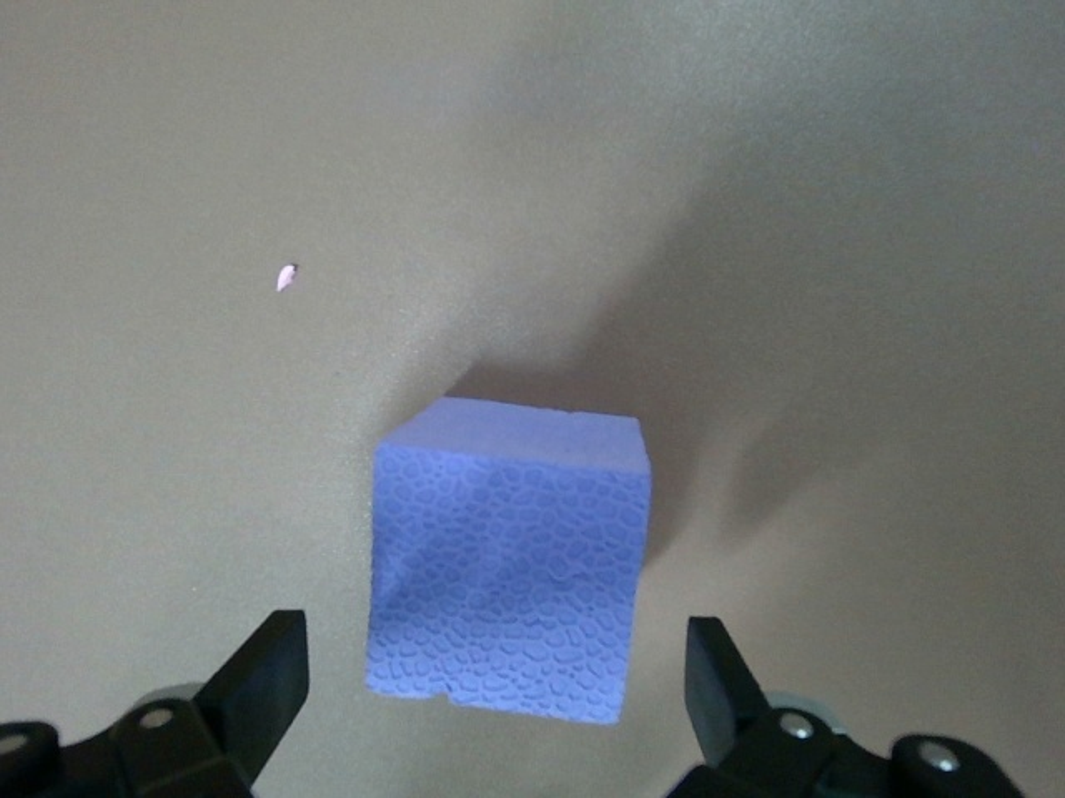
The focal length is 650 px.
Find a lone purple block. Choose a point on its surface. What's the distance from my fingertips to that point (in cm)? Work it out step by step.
Where the fingertips would meet: at (497, 649), depth ≈ 16.4 cm
Lone purple block: at (508, 574), depth ≈ 13.9 cm
Ahead = object depth - fingertip depth = 13.9 - 16.4 = -2.5 cm
Right of the fingertips ≈ 0.4 cm
Down from the fingertips ≈ -2.6 cm
Straight-line distance = √(ahead² + right² + down²) = √((-2.5)² + 0.4² + (-2.6)²) = 3.6 cm
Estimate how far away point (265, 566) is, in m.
0.210
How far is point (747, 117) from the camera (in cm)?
17.2
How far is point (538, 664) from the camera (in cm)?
14.3
